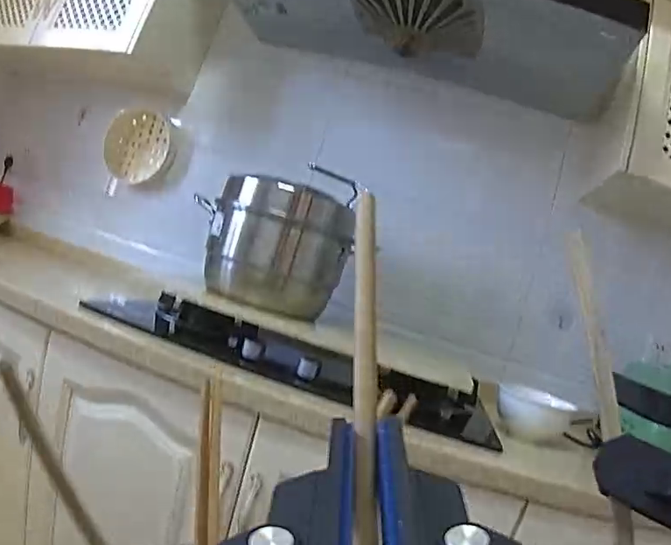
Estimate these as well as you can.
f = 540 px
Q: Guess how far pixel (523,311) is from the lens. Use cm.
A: It's about 124.3cm away.
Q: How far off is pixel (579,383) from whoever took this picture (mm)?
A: About 1208mm.
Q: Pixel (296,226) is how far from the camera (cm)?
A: Pixel (296,226) sits about 99.6cm away.
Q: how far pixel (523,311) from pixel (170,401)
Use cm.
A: roughly 85.0cm
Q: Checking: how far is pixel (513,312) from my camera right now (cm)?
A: Roughly 124.8cm from the viewpoint.
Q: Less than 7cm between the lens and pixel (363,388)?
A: No
